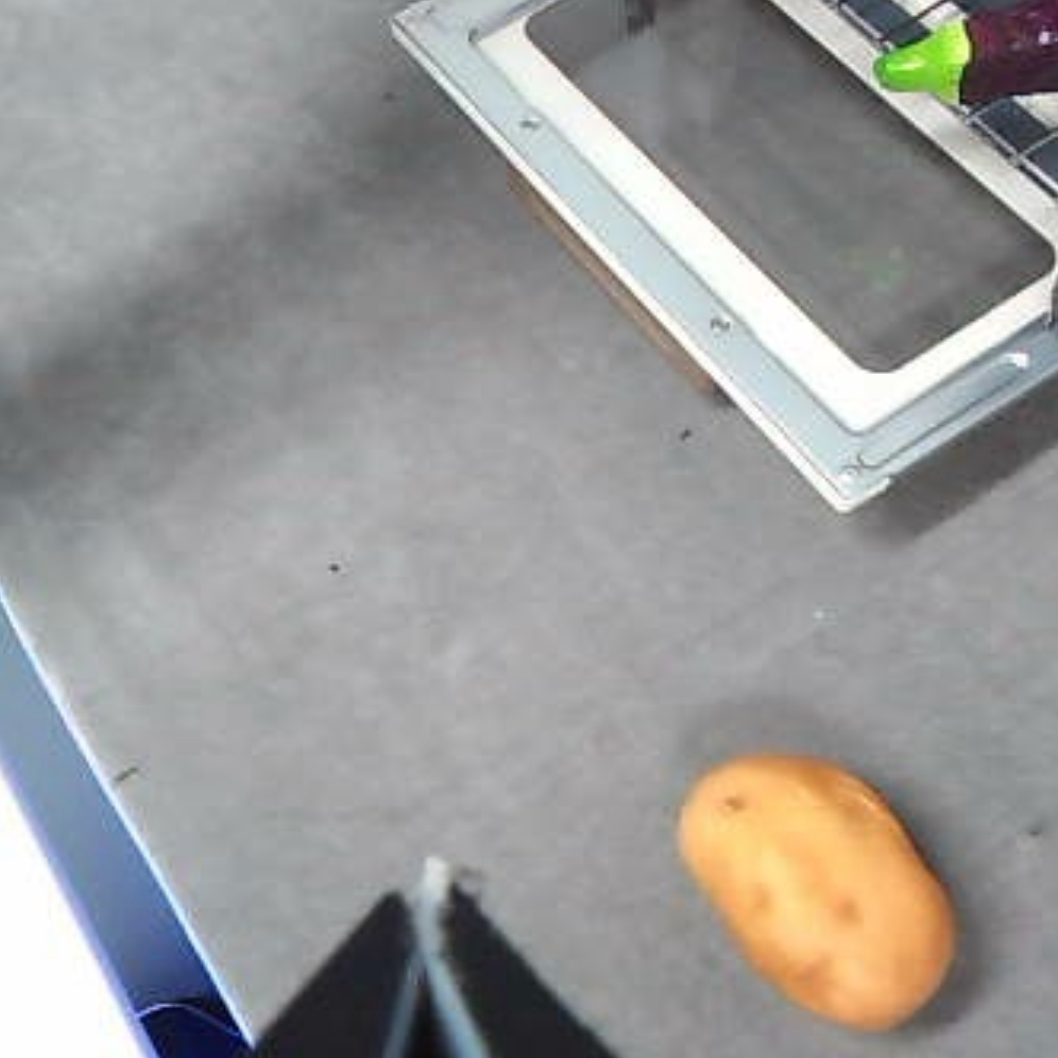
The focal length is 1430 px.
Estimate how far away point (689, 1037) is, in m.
0.461
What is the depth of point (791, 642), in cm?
51.0
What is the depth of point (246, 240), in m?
0.611
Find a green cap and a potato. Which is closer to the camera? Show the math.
Green cap: at (925, 65), depth ≈ 48.6 cm
Potato: at (804, 858), depth ≈ 42.5 cm
Depths: 42.5 < 48.6
Closer: potato
